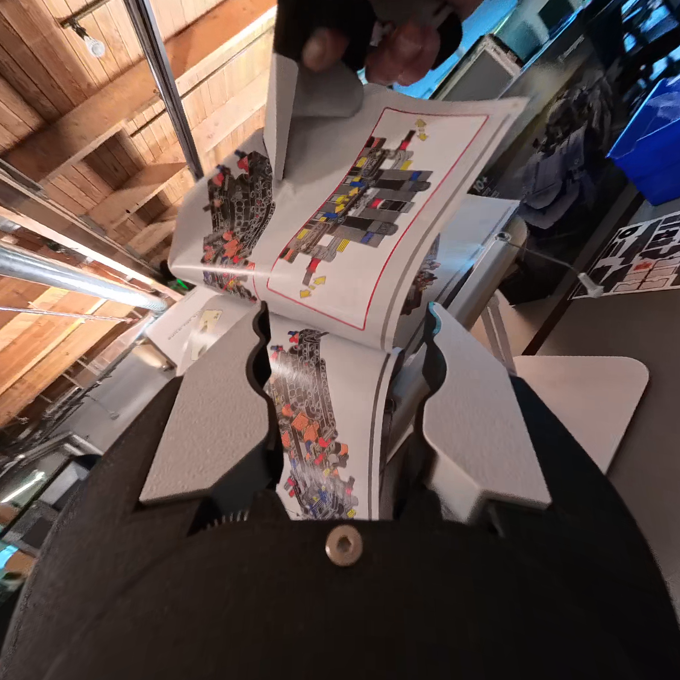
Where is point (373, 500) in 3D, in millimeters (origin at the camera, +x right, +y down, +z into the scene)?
(18, 85, 162)

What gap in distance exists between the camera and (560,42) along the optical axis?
0.460 m

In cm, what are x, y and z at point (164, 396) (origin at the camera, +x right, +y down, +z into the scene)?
(-4.8, 1.5, 8.4)

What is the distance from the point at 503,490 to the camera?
6.0cm

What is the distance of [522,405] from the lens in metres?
0.079

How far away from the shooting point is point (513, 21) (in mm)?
4746

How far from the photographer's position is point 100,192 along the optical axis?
11.956ft

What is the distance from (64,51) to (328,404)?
3654 millimetres

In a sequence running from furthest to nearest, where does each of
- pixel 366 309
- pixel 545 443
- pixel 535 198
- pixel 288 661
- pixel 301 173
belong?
pixel 535 198
pixel 301 173
pixel 366 309
pixel 545 443
pixel 288 661

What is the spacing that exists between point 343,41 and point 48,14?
11.084 ft

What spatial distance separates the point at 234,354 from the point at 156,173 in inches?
195.04

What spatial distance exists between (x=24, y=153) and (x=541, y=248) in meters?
3.885

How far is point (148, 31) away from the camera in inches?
84.10

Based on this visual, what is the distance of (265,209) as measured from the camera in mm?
208

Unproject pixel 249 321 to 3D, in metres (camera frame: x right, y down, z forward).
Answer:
(-0.034, -0.007, 0.116)

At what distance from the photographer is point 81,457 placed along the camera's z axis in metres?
0.445

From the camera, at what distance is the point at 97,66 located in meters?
2.521

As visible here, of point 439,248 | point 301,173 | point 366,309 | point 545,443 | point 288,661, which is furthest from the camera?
point 439,248

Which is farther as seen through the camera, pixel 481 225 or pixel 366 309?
pixel 481 225

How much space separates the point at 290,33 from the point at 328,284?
0.138m

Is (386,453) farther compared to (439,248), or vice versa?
(439,248)

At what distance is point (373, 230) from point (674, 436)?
10.90 inches

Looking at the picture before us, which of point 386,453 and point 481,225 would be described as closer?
point 386,453
